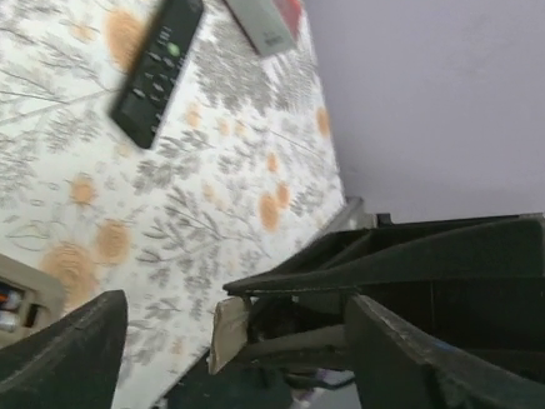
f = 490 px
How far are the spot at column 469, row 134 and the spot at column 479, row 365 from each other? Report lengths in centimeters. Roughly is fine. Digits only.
64

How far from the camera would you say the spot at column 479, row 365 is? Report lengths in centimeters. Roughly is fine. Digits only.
9

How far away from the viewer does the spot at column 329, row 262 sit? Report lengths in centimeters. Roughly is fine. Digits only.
22

